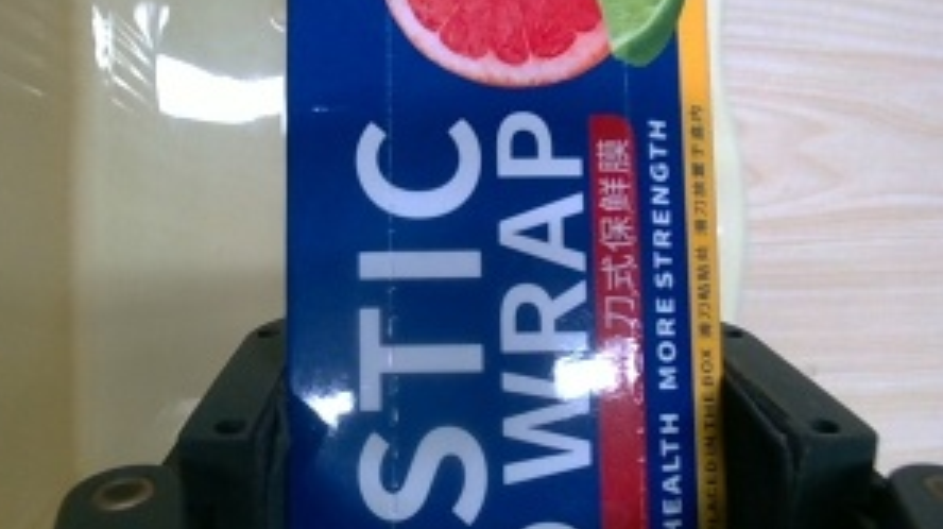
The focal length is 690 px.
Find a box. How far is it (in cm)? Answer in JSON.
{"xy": [504, 505], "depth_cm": 8.0}
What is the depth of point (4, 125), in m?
0.18
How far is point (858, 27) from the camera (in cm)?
29.1
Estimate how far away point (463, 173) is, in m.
0.08
